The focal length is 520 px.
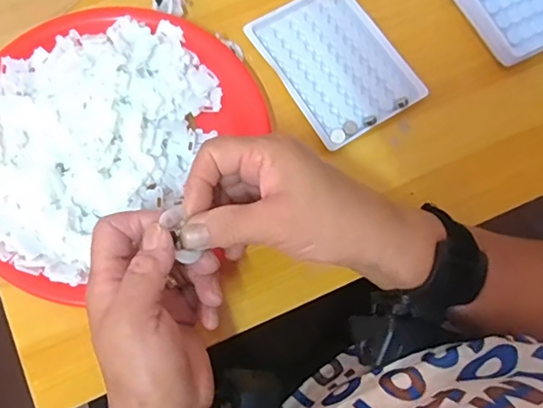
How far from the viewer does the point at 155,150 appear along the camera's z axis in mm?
383

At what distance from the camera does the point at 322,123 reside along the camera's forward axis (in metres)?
0.415

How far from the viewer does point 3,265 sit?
0.342 meters

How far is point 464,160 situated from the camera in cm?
42.7

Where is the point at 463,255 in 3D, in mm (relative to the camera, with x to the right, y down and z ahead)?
(110, 30, 310)

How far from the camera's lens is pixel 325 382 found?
372mm

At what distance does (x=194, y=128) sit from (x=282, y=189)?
0.457 feet

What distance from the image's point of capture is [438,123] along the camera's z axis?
1.413 feet

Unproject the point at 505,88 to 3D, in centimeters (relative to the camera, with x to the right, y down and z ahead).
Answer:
(19.0, -9.4, 44.4)

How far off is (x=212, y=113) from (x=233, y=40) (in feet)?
0.225

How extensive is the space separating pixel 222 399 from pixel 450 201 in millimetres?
229

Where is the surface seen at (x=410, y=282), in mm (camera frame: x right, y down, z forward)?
(80, 46, 310)

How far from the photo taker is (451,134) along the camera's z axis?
430 millimetres

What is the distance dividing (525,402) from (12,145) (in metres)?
0.342

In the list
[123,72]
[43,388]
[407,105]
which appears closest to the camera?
[43,388]

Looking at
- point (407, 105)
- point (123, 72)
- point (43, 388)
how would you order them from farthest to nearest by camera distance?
point (407, 105)
point (123, 72)
point (43, 388)

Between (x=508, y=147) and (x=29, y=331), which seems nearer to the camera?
(x=29, y=331)

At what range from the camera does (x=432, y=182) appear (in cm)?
41.5

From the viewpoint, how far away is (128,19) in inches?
15.97

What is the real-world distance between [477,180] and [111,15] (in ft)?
1.039

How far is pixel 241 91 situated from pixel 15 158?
0.565ft

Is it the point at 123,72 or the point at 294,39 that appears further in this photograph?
the point at 294,39
